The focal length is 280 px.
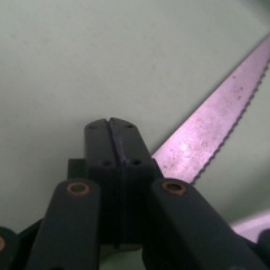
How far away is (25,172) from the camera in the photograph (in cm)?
11.0

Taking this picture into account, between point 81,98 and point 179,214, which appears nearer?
point 179,214

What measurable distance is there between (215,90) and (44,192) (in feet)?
0.255

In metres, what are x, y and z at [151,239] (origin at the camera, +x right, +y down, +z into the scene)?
(0.004, 0.026, 0.074)

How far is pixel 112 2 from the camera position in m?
0.114

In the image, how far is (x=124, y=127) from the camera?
0.330ft

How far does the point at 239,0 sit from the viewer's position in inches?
4.62

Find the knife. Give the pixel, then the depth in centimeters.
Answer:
(223, 110), 11.5 centimeters

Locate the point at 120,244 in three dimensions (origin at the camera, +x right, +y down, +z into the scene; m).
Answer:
(-0.004, 0.030, 0.080)

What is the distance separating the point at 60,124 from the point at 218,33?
2.83 inches

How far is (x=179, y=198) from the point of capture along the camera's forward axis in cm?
7.0

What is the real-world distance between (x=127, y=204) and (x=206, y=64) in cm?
6.7

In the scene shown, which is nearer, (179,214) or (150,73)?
(179,214)

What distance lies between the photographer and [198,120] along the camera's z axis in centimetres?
11.4

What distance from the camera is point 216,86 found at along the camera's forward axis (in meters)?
0.117

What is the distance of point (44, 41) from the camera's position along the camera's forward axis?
0.365 feet

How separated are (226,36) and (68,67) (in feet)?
0.207
